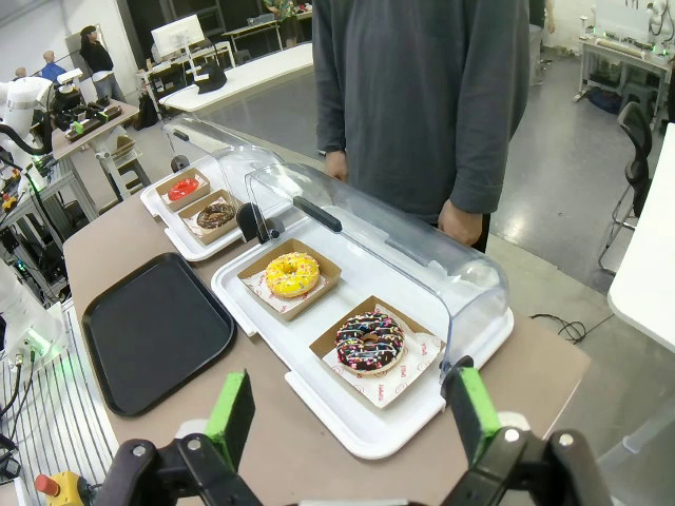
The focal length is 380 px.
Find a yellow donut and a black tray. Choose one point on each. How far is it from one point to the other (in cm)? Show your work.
Yellow donut: at (291, 274), depth ≈ 62.7 cm
Black tray: at (155, 329), depth ≈ 63.5 cm
Difference in the image plane ≈ 27.7 cm
Depth difference = 63.5 - 62.7 = 0.8 cm
Straight-line distance = sqrt(difference in the image plane^2 + depth difference^2) = sqrt(27.7^2 + 0.8^2) = 27.7 cm
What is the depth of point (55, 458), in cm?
57.8
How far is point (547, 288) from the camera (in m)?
1.589
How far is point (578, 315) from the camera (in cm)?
144.3
